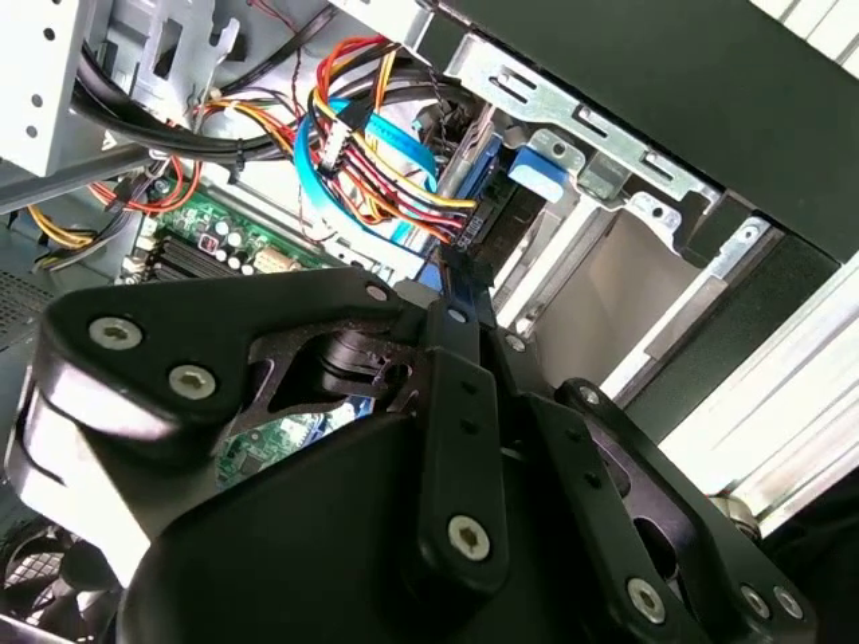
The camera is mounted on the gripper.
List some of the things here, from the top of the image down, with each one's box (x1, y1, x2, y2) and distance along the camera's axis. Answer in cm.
1. metal drive bracket: [133, 0, 240, 126]; 24.7 cm
2. black cable: [220, 4, 338, 95]; 28.7 cm
3. metal drive bracket: [446, 34, 719, 205]; 13.7 cm
4. colored wire bundle: [307, 38, 476, 243]; 16.2 cm
5. black cable: [77, 43, 164, 127]; 19.0 cm
6. black cable: [72, 46, 474, 165]; 23.4 cm
7. black cable: [332, 64, 431, 97]; 22.7 cm
8. blue flat cable: [330, 98, 438, 192]; 20.0 cm
9. metal drive bracket: [519, 127, 683, 254]; 15.8 cm
10. colored wire bundle: [90, 157, 201, 215]; 30.1 cm
11. green circuit board: [154, 192, 327, 268]; 32.0 cm
12. colored wire bundle: [27, 205, 94, 250]; 28.8 cm
13. green circuit board: [217, 415, 325, 488]; 40.3 cm
14. black computer fan: [0, 519, 121, 643]; 31.8 cm

